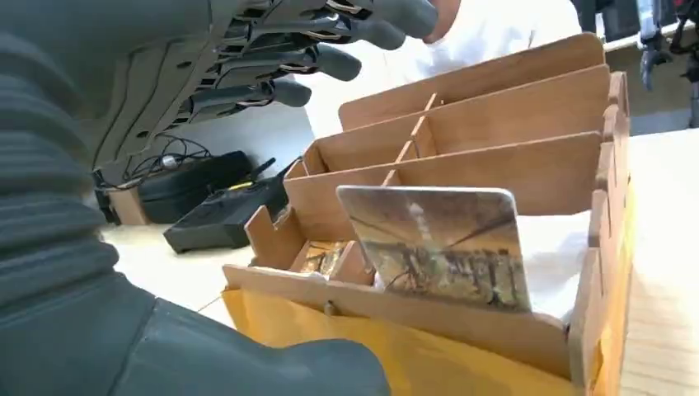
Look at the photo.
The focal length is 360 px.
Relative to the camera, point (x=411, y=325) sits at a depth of 13.4 cm.
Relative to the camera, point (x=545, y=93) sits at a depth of 18.7 cm.
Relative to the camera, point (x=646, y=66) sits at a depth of 168.6 cm.
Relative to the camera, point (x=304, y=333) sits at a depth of 18.4 cm.
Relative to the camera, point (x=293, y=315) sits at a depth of 18.5 cm.
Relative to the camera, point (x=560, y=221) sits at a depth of 14.3 cm.
